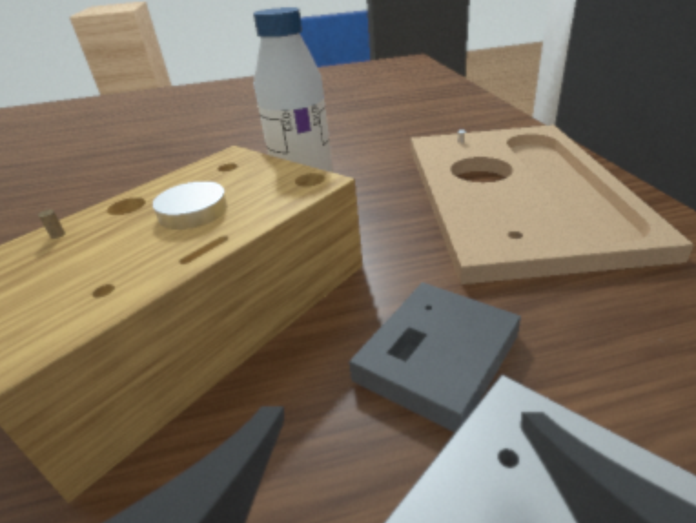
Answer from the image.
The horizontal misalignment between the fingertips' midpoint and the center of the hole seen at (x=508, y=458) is 3.8 centimeters.
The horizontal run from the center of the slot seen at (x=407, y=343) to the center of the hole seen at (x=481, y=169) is 20.8 centimeters.
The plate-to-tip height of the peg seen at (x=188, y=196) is 0.9 centimeters.
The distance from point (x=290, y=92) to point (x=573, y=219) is 21.3 centimeters.
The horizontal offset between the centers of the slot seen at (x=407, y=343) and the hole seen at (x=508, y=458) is 7.3 centimeters.
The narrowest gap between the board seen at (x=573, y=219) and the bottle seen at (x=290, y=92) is 7.4 centimeters.
